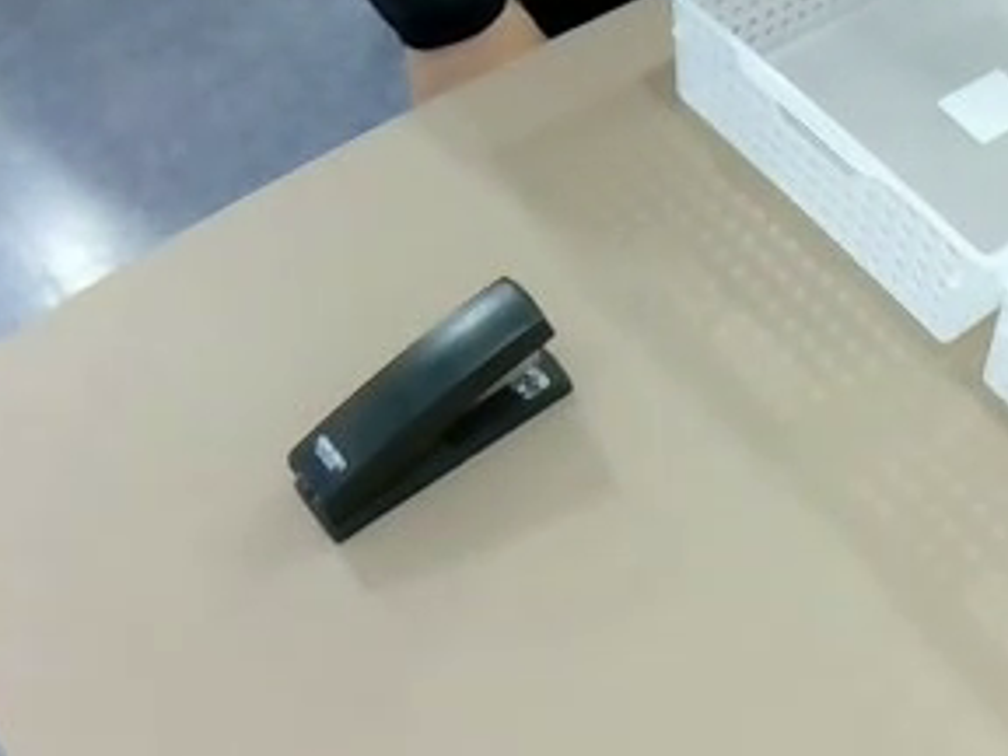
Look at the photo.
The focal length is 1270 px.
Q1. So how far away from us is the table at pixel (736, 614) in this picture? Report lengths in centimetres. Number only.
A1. 48.7

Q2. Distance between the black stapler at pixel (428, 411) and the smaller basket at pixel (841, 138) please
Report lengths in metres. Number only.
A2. 0.207

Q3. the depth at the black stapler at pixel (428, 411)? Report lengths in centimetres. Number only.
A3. 47.5

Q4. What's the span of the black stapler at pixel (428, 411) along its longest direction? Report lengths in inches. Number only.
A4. 4.6

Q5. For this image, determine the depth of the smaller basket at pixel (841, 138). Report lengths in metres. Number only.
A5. 0.523

